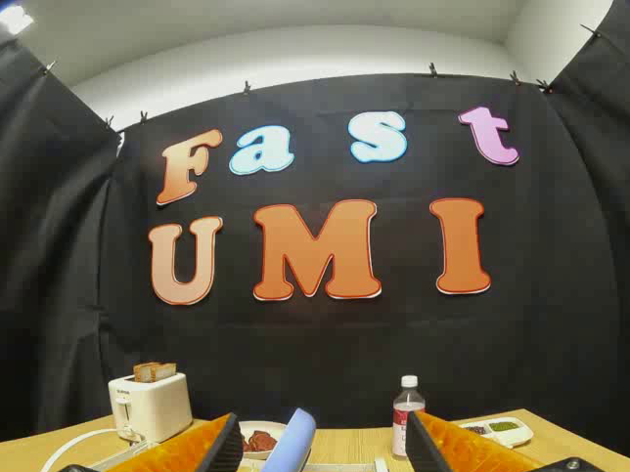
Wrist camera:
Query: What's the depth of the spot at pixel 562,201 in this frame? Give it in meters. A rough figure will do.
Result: The camera sees the spot at pixel 562,201 at a depth of 0.78 m.
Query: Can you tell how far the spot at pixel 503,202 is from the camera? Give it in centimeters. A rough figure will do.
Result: The spot at pixel 503,202 appears at a camera distance of 82 cm.
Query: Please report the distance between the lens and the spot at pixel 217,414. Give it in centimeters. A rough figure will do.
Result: In this image, the depth of the spot at pixel 217,414 is roughly 75 cm.
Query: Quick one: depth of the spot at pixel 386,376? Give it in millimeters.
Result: The estimated depth of the spot at pixel 386,376 from the camera is 718 mm.
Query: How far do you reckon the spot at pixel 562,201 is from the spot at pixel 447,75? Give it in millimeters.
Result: The Euclidean distance from the spot at pixel 562,201 to the spot at pixel 447,75 measures 681 mm.
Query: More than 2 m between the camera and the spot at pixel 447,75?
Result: No
